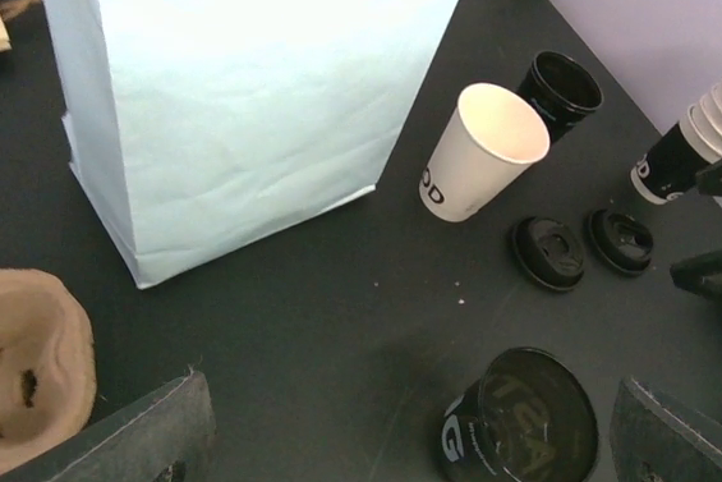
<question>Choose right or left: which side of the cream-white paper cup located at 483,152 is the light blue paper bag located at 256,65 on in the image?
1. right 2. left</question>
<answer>2</answer>
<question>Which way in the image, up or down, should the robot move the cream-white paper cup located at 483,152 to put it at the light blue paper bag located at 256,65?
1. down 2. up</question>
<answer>2</answer>
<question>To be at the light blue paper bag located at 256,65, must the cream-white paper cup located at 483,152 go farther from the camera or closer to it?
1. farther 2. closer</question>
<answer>2</answer>
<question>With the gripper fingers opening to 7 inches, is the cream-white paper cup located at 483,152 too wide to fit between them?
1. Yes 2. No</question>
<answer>2</answer>
